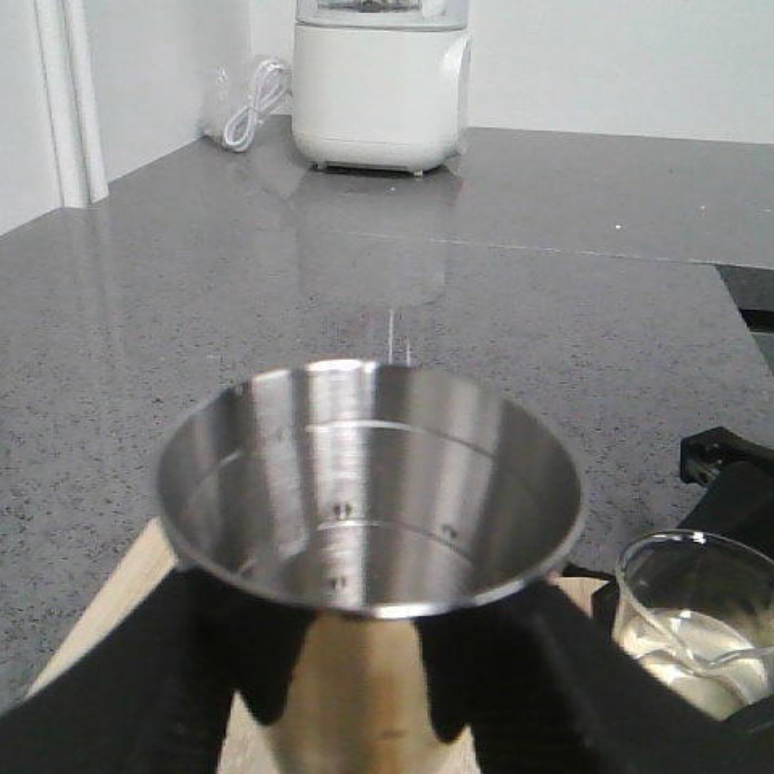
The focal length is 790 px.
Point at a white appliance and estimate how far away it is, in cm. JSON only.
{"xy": [381, 65], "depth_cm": 89.8}
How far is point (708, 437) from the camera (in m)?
0.303
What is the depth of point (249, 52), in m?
1.231
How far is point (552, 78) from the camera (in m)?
1.226
